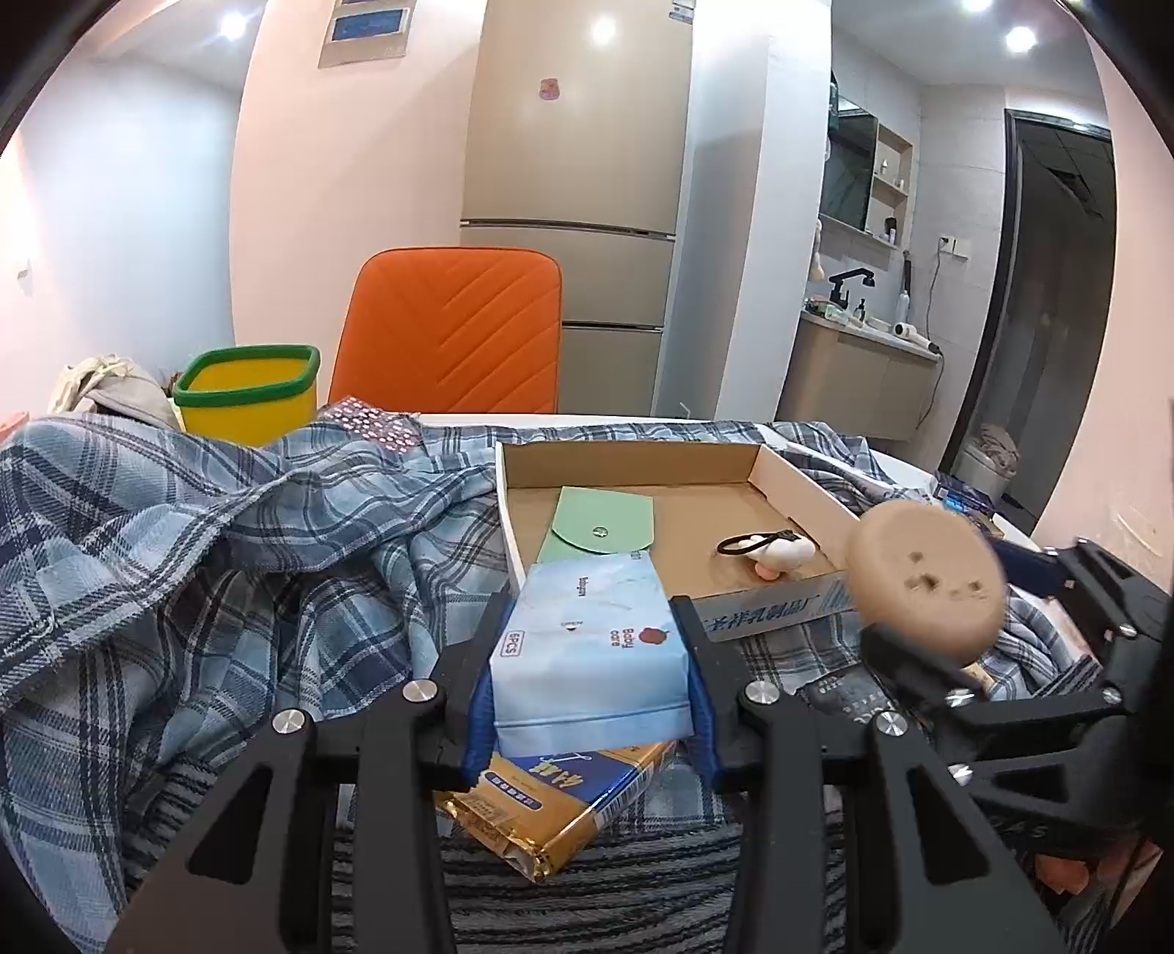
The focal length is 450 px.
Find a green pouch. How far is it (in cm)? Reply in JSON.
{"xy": [593, 521], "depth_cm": 31.3}
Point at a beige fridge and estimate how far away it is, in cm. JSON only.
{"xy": [536, 183], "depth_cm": 85.3}
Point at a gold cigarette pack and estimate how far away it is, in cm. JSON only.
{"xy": [532, 809], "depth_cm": 11.5}
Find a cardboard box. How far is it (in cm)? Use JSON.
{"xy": [711, 492], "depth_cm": 38.5}
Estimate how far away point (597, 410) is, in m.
1.20
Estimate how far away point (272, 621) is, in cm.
18.9
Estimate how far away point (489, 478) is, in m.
0.36
